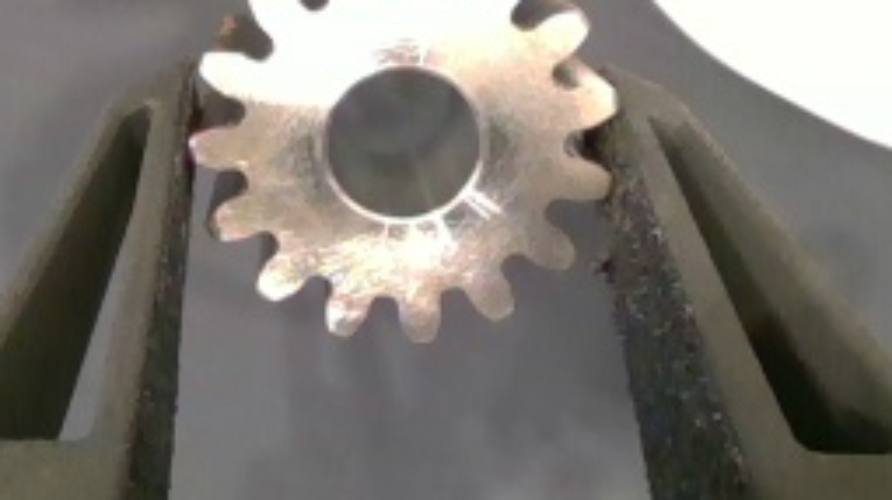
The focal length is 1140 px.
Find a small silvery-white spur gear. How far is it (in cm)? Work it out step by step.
Pixel: (439, 40)
Opposite edges: (238, 116), (576, 145)
Apparent size = √((576 - 238)² + (145 - 116)²) = 339 px
Actual size ≈ 3.3 cm
Distance = focal length × actual size / apparent size = 1140 × 3.3 / 339 = 11.1 cm
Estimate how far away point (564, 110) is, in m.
0.108
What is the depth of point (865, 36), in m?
0.186
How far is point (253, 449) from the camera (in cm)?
20.2
